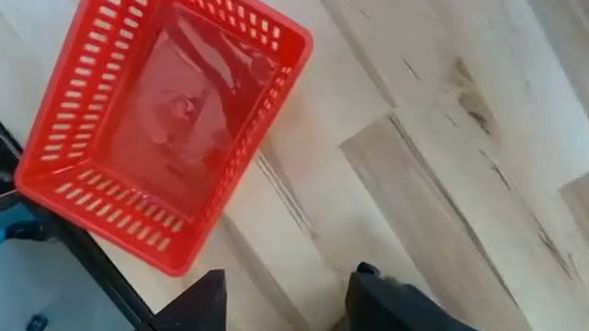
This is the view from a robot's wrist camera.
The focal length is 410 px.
> fingertips to the red basket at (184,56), forward component along the gripper's axis only?
A) 91 mm
B) 182 mm
C) 46 mm
B
> The red basket: left or right of the hand?
A) right
B) left
B
> Would you say the end effector should go up or down, in its camera view, to point directly at the red basket?
A) down
B) up
B
